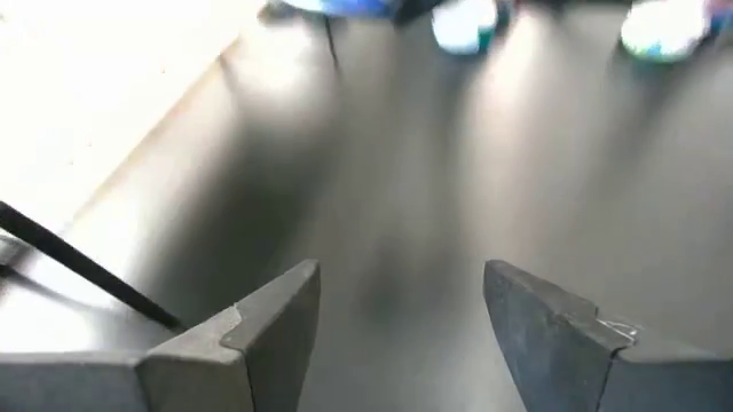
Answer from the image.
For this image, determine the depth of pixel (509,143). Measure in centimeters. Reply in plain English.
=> About 41 centimetres from the camera.
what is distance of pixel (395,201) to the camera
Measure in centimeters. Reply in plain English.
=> Maybe 38 centimetres.
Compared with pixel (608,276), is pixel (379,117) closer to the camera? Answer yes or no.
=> no
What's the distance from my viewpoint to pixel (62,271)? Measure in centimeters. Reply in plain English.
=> Looks like 36 centimetres.
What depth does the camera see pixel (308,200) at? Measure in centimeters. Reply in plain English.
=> I'd say 39 centimetres.
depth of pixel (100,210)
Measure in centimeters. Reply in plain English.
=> The camera is 40 centimetres from pixel (100,210).
